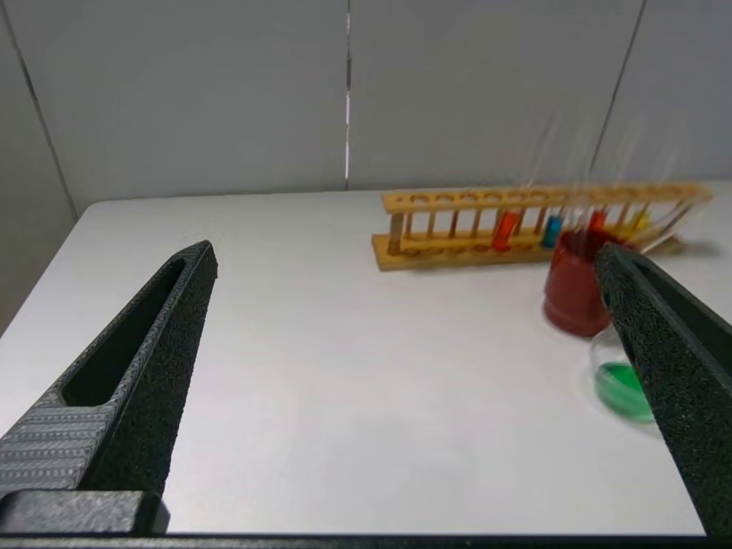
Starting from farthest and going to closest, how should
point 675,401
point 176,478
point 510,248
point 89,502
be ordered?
point 510,248
point 176,478
point 675,401
point 89,502

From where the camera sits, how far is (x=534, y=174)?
798mm

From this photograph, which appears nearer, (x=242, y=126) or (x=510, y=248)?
(x=510, y=248)

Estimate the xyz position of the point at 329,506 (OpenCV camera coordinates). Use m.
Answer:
(-0.026, 0.166, 0.353)

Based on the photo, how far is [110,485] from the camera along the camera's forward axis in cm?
7.3

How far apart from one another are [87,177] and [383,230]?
436 mm

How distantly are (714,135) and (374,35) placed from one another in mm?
579

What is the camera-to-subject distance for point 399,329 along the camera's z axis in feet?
1.657

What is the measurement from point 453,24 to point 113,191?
539mm

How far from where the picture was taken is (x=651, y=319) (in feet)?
0.331

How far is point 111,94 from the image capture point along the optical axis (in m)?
0.643

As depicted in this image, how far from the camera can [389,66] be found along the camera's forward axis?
67.6 centimetres

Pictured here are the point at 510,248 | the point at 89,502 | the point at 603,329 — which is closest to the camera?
the point at 89,502

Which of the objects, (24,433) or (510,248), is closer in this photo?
(24,433)

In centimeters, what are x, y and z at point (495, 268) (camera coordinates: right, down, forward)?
(15.6, -0.7, 59.2)

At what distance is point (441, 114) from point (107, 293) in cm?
50.7

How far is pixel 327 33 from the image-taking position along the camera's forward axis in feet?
2.101

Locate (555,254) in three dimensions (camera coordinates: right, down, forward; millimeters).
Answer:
(193, -21, 499)

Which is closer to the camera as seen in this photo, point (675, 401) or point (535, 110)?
point (675, 401)

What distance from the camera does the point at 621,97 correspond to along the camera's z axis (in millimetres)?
733

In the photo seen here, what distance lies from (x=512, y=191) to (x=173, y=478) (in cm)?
43.9

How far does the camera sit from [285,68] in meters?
0.659

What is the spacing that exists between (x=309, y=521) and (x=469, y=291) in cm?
30.5
